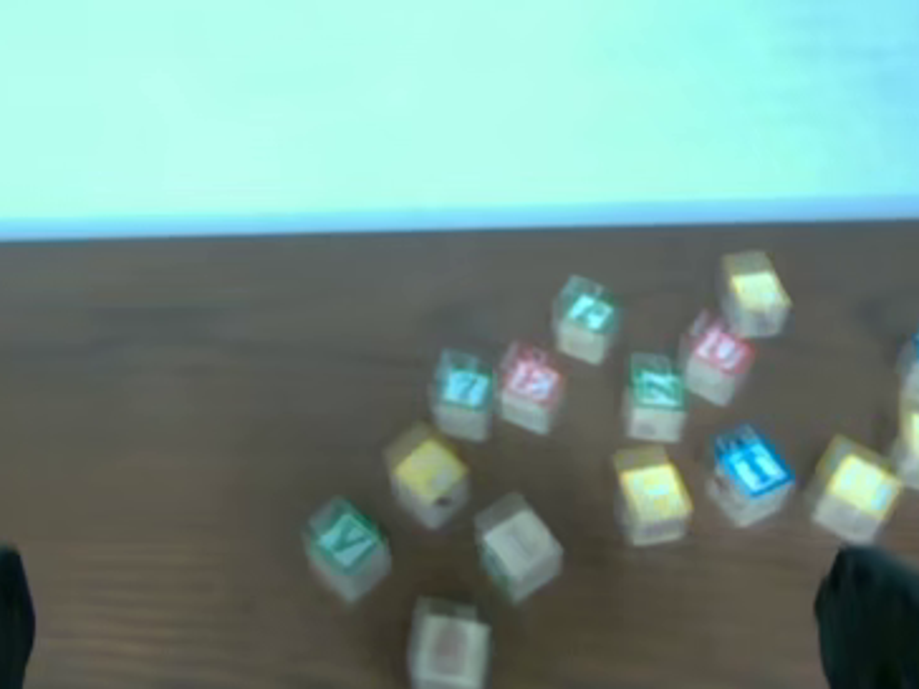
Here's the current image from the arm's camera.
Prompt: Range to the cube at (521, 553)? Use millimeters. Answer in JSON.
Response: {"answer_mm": 417}

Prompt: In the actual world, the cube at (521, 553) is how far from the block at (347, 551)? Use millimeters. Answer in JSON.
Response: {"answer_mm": 90}

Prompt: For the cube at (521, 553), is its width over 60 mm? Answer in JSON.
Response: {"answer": false}

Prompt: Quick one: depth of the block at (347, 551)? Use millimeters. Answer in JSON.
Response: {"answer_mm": 425}

